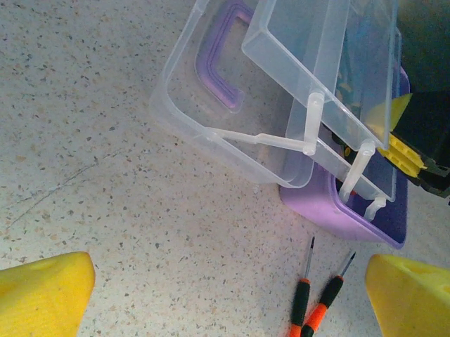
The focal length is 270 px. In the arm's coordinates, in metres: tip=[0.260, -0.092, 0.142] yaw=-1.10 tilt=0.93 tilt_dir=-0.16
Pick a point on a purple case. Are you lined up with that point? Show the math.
Purple case: pixel (233, 10)
Going straight down, the gripper lands at: (115, 248)
Gap right in the image ≈ 0.102 m
Gap up in the image ≈ 0.256 m
Image right, in the arm's axes = (cos(yaw), sin(yaw)) = (cos(-1.10), sin(-1.10)) = (0.454, -0.891)
Image up, in the arm's axes = (-sin(yaw), cos(yaw)) = (0.891, 0.454)
Move = gap right · image right + gap up · image up = 0.102 · (0.454, -0.891) + 0.256 · (0.891, 0.454) = (0.274, 0.025) m
Target = tip + move = (0.260, -0.092) + (0.274, 0.025) = (0.534, -0.067) m
Distance to move = √(0.274² + 0.025²) = 0.275 m
Lined up (within 0.02 m)? 0.275 ≥ 0.02, so no
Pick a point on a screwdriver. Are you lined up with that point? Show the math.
Screwdriver: pixel (333, 287)
Going straight down, the gripper lands at: (115, 248)
Gap right in the image ≈ 0.248 m
Gap up in the image ≈ -0.051 m
Image right, in the arm's axes = (cos(yaw), sin(yaw)) = (cos(-1.10), sin(-1.10)) = (0.454, -0.891)
Image up, in the arm's axes = (-sin(yaw), cos(yaw)) = (0.891, 0.454)
Move = gap right · image right + gap up · image up = 0.248 · (0.454, -0.891) + (-0.051) · (0.891, 0.454) = (0.067, -0.244) m
Target = tip + move = (0.260, -0.092) + (0.067, -0.244) = (0.327, -0.336) m
Distance to move = √(0.067² + (-0.244)²) = 0.253 m
Lined up (within 0.02 m)? 0.253 ≥ 0.02, so no
